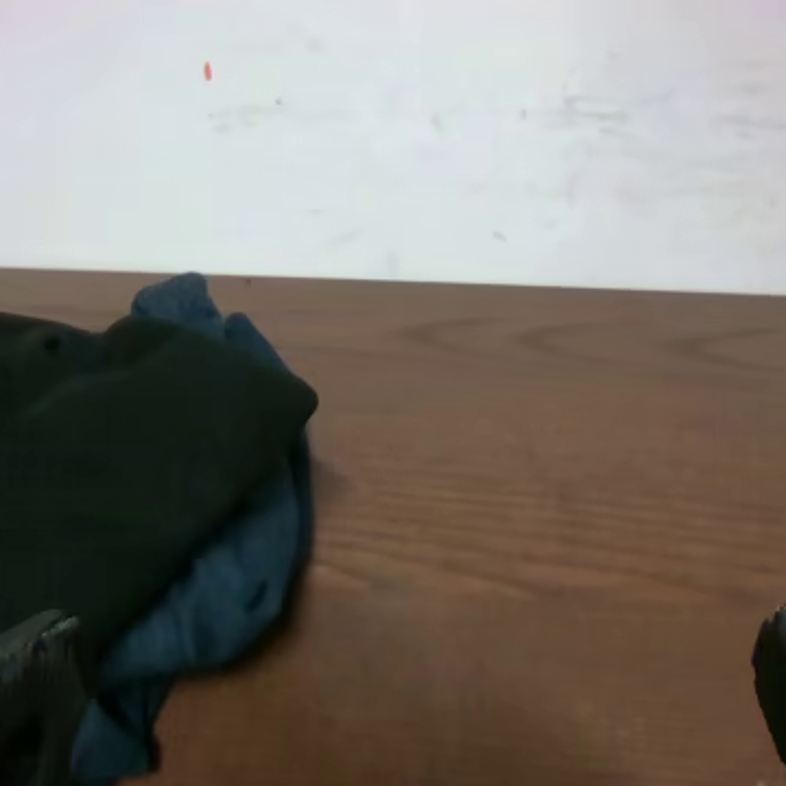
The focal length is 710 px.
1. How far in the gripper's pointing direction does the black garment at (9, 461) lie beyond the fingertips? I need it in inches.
5.3 inches from the fingertips.
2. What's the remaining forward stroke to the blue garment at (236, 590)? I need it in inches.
4.9 inches.
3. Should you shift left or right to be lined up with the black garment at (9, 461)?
The answer is left.
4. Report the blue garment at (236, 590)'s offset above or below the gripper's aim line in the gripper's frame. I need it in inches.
For the arm to point straight at the blue garment at (236, 590), its up/down shift in the tool frame is 4.0 inches down.
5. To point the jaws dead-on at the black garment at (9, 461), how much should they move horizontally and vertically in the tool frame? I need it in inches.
It's 5.6 inches to the left and 2.1 inches down in the gripper's frame.
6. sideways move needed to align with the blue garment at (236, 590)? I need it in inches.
Something like 2.6 inches to the left.
